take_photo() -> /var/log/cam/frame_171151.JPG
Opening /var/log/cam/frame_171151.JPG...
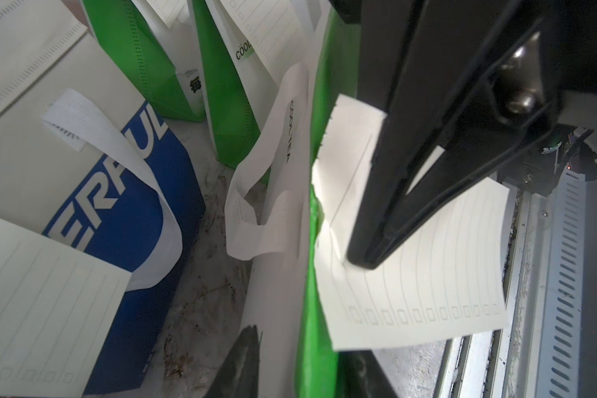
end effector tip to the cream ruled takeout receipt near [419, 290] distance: 0.046 meters
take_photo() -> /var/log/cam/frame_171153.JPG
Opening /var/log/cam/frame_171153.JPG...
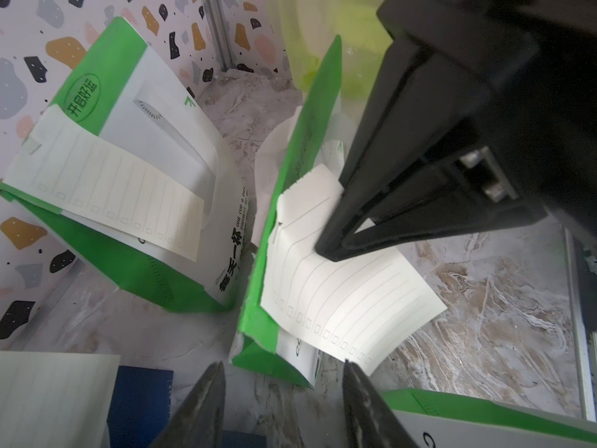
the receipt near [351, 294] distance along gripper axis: 0.042 meters
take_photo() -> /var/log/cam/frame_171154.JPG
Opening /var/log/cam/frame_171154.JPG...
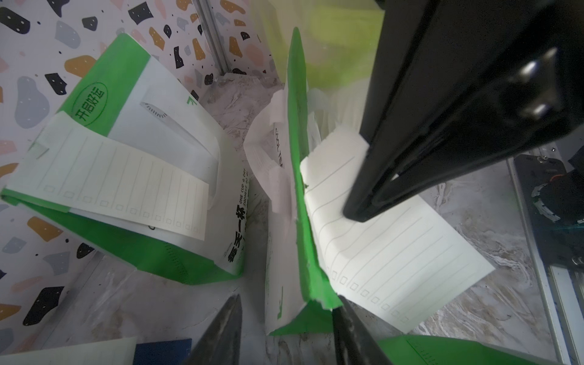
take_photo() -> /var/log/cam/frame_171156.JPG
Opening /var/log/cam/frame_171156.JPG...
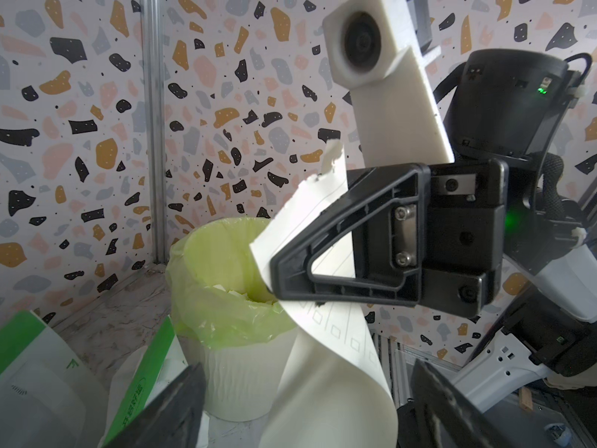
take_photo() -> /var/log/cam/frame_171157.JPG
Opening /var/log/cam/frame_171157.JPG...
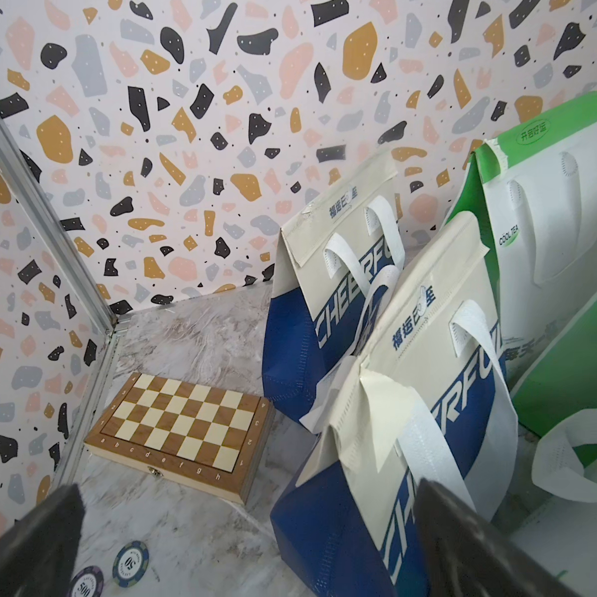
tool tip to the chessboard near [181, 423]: 0.370 meters
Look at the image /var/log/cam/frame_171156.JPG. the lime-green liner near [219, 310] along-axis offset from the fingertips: 0.190 meters
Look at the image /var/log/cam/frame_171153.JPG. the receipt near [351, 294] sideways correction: 0.034 meters right
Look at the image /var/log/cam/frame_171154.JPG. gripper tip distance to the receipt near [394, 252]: 0.063 meters
